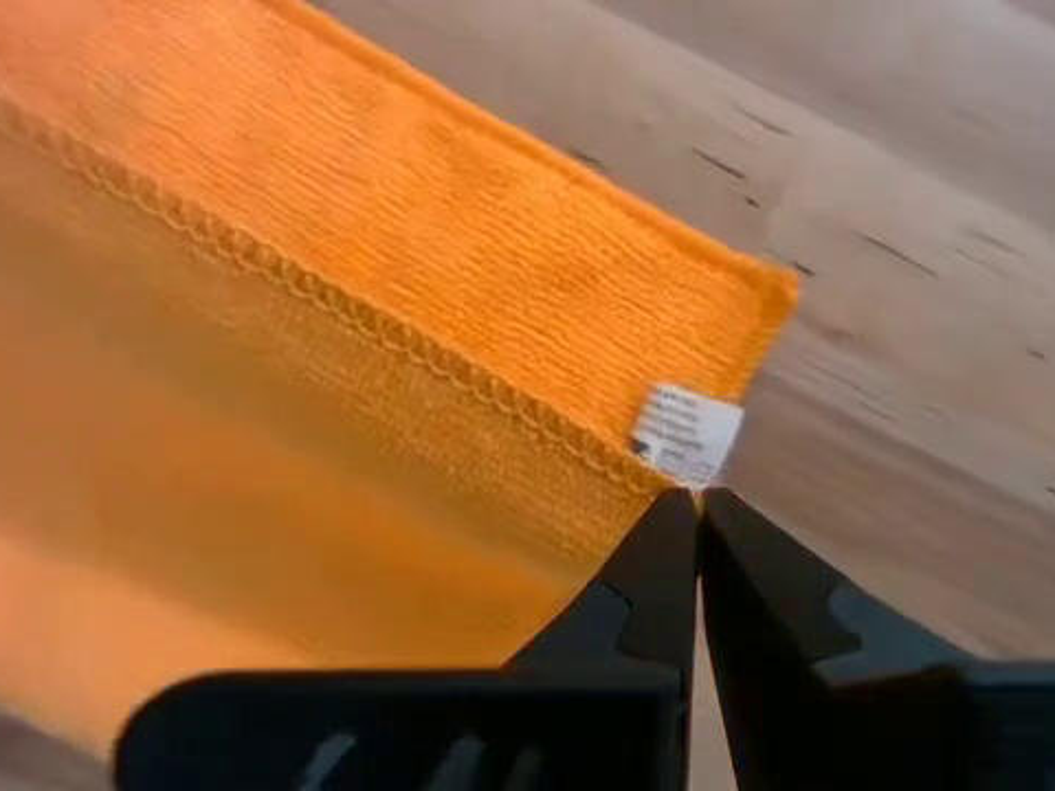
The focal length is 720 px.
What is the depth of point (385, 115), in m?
0.160
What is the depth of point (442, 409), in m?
0.160
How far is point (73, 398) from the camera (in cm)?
15.7
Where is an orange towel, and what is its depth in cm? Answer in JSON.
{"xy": [306, 321], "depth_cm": 15.9}
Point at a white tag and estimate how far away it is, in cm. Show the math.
Pixel: (689, 425)
Endpoints: (642, 413), (726, 452)
Apparent span = √((726 - 642)² + (452 - 413)²) = 93 px
Real span ≈ 2.1 cm
Distance = focal length × real span / apparent span = 720 × 2.1 / 93 = 16.3 cm
